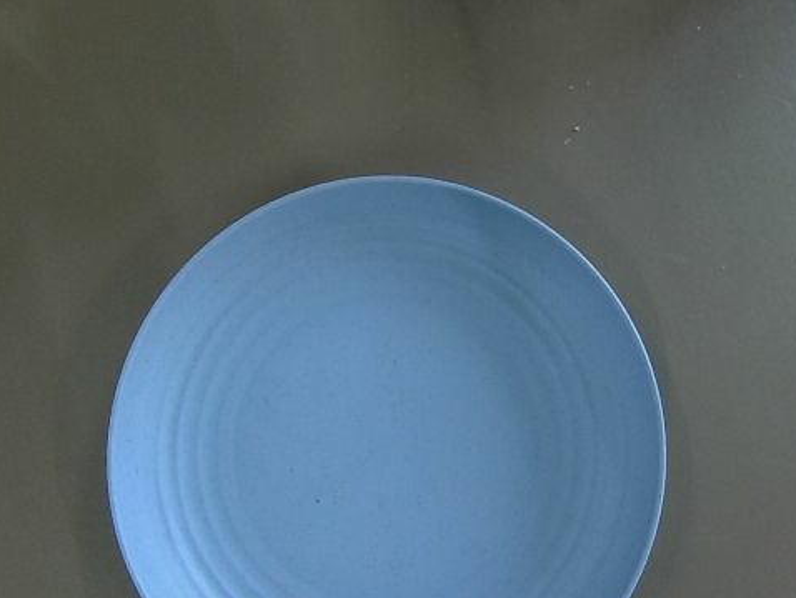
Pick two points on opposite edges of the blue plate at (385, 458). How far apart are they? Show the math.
Physical size ≈ 23.2 cm
Edge pixels: (109, 458), (663, 458)
Size in the image = 663 − 109 = 554 px
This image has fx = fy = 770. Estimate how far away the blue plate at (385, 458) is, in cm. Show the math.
Distance = focal length × physical size / size in the image = 770 × 23.2 / 554 = 32.2 cm
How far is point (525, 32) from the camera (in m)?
0.362
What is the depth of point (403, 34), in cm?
35.7
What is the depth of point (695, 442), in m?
0.355
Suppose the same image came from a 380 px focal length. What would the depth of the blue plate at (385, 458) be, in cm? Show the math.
Distance = focal length × physical size / size in the image = 380 × 23.2 / 554 = 15.9 cm
